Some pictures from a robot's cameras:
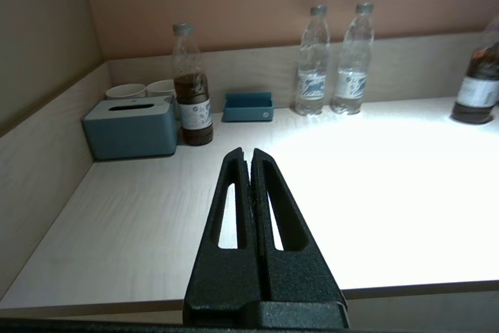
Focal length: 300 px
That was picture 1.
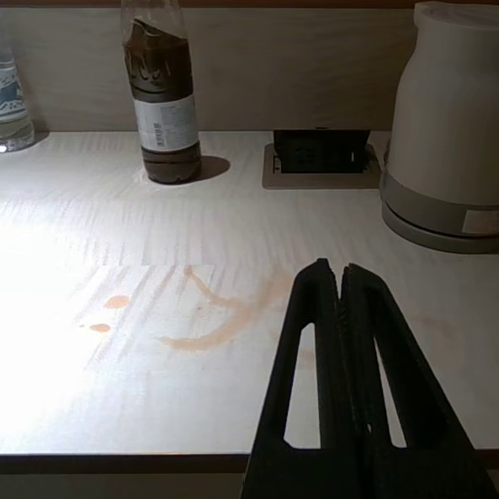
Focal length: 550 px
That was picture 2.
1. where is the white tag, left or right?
left
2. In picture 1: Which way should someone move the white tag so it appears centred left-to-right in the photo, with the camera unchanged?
left
